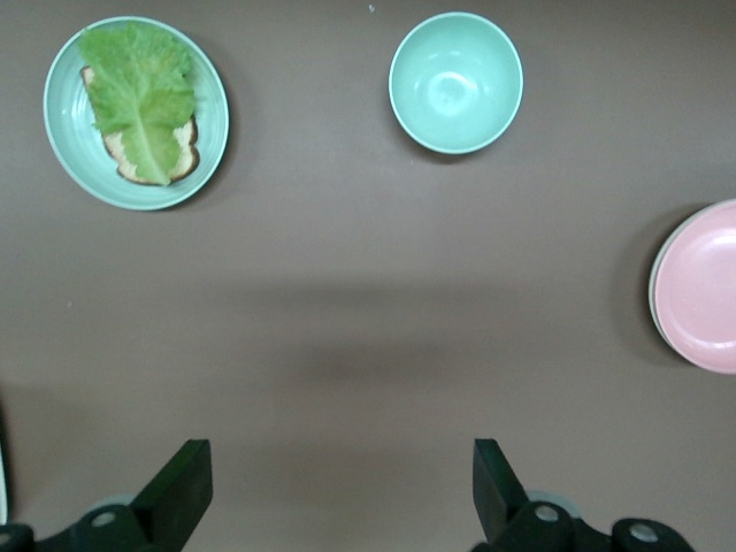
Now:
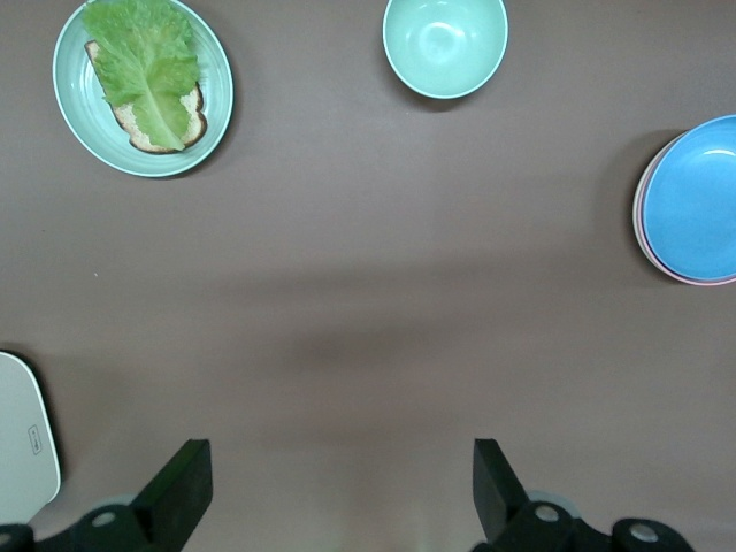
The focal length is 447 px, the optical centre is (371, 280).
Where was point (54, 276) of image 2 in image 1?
[26, 302]
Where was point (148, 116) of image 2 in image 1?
[137, 147]
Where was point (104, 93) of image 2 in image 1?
[94, 120]
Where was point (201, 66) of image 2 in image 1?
[199, 99]
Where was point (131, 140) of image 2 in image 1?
[119, 170]
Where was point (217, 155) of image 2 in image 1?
[207, 192]
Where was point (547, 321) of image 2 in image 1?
[547, 395]
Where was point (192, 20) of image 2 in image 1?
[192, 52]
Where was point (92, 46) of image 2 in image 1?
[88, 72]
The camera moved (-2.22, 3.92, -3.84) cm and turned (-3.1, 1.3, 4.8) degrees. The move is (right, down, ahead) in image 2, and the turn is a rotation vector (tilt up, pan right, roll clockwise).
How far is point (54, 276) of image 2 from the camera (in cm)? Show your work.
Match in image 1: (26, 302)
Lens distortion: small
With the camera's turn undone = (26, 302) rotated by (3.1, -1.3, -4.8) degrees = (13, 308)
Shift in x = 13 - 54 = -41 px
Pixels from centre = 13 - 371 = -358 px
Depth = (focal length × move right - pixels from centre × move ahead) / shift = (447 × (-2.22) - (-358) × (-3.84)) / (-41) = (-992.34 - 1374.72) / (-41) = -2367.06 / (-41) = 57.7 cm
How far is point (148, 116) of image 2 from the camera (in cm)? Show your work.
Match in image 1: (137, 147)
Lens distortion: small
With the camera's turn undone = (137, 147) rotated by (3.1, -1.3, -4.8) degrees = (108, 140)
Shift in x = 108 - 148 = -40 px
Pixels from centre = 108 - 371 = -263 px
Depth = (focal length × move right - pixels from centre × move ahead) / shift = (447 × (-2.22) - (-263) × (-3.84)) / (-40) = (-992.34 - 1009.92) / (-40) = -2002.26 / (-40) = 50.1 cm
